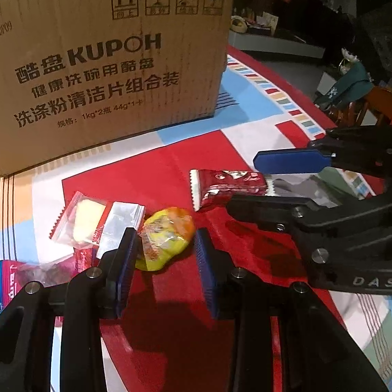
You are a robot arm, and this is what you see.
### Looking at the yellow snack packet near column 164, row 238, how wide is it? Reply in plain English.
Width-wise, the yellow snack packet near column 164, row 238 comes in at 3.7 centimetres.

